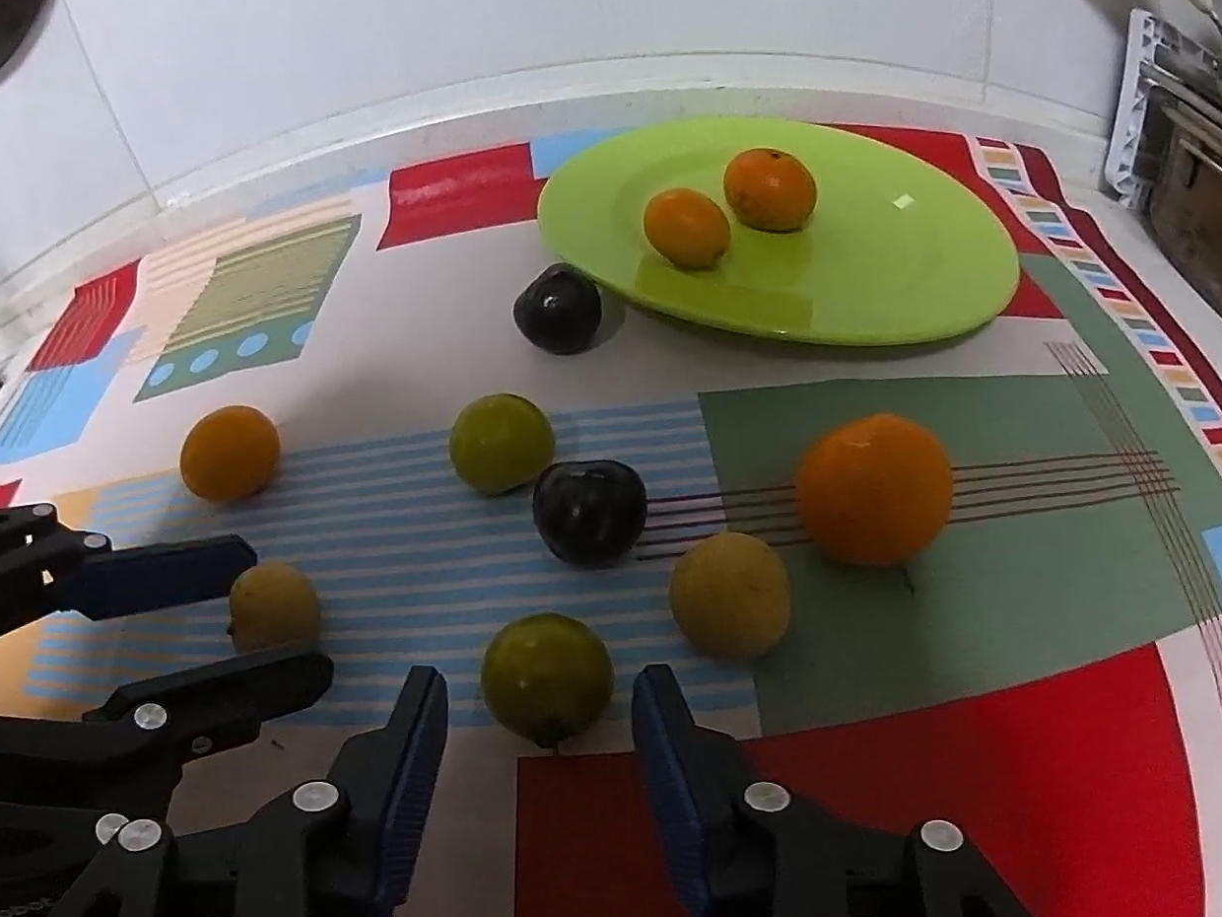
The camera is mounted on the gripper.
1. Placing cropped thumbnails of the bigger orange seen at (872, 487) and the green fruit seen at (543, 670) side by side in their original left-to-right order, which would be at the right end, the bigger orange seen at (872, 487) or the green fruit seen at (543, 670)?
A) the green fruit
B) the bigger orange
B) the bigger orange
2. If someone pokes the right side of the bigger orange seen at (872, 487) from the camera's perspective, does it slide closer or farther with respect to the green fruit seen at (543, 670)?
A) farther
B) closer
B) closer
